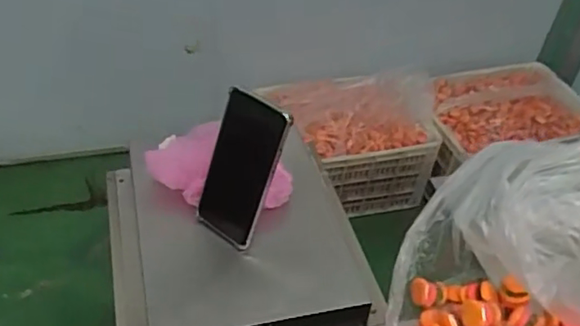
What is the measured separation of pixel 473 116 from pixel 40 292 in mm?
1288

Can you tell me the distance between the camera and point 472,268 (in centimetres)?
67.3

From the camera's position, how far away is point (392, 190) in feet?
5.644

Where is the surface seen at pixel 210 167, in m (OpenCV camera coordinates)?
(-0.089, 0.005, 0.643)

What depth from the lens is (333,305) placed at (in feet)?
1.962

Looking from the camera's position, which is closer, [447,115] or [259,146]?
[259,146]

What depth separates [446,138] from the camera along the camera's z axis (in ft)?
5.389

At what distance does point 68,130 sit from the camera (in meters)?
1.605

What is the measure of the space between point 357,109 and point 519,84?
1.981 feet

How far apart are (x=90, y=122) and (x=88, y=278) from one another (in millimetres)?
441

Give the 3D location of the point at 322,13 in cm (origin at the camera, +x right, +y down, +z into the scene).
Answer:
(7.0, -33.2, 130.1)

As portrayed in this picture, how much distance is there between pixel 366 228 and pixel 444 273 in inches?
45.59

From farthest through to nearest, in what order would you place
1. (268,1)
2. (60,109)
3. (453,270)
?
(60,109) → (268,1) → (453,270)

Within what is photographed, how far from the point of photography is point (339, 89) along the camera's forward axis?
1.633 m

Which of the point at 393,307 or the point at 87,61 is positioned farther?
the point at 87,61

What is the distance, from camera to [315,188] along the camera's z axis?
787 millimetres

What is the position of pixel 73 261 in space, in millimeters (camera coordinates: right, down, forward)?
(-603, 274, 1568)

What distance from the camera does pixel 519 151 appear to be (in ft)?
2.079

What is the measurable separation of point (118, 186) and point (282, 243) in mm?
242

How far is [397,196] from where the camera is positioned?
1737mm

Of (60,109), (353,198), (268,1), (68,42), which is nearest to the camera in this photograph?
(268,1)

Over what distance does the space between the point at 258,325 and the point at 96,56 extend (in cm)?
102.8
